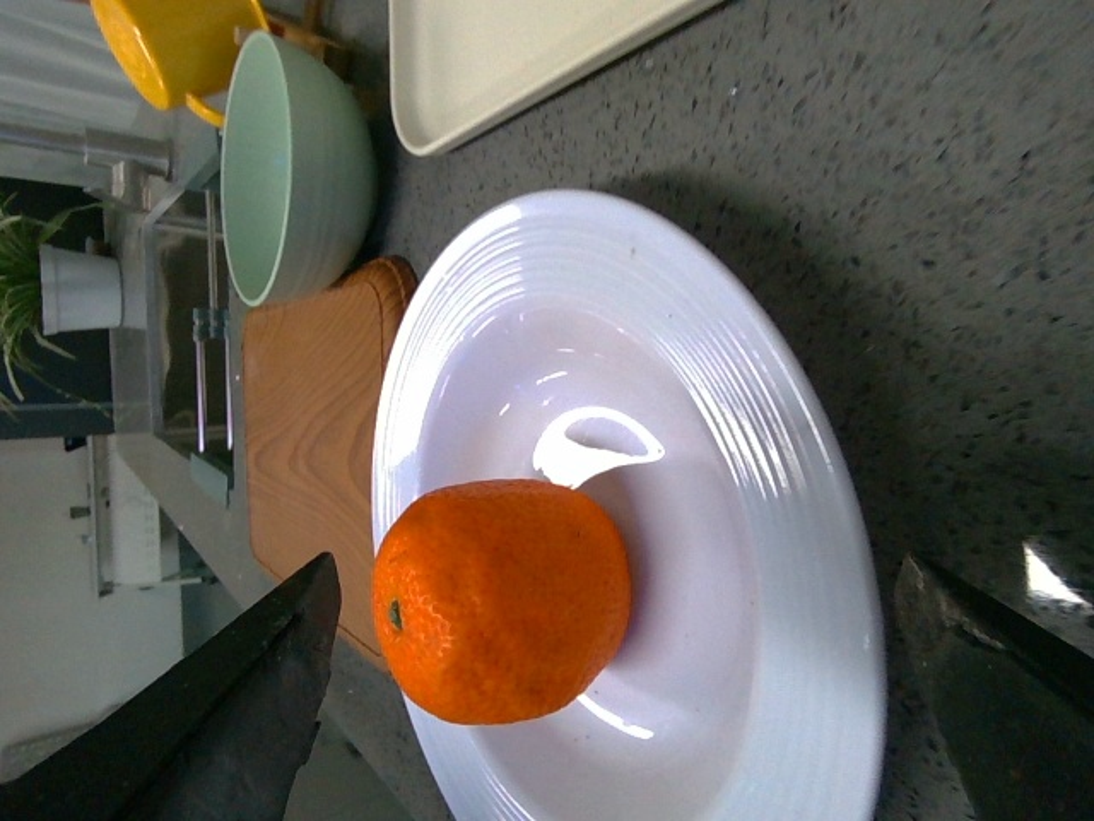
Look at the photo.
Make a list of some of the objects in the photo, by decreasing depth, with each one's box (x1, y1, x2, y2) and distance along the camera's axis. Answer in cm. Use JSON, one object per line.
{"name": "green potted plant", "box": [0, 195, 121, 412], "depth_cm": 120.3}
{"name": "brown wooden cutting board", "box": [243, 257, 417, 669], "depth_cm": 41.5}
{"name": "yellow mug", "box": [91, 0, 268, 128], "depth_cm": 35.8}
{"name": "light green bowl", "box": [221, 32, 376, 306], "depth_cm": 29.9}
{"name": "white tray", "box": [390, 0, 718, 156], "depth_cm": 27.4}
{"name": "white plate", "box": [373, 192, 885, 821], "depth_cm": 20.5}

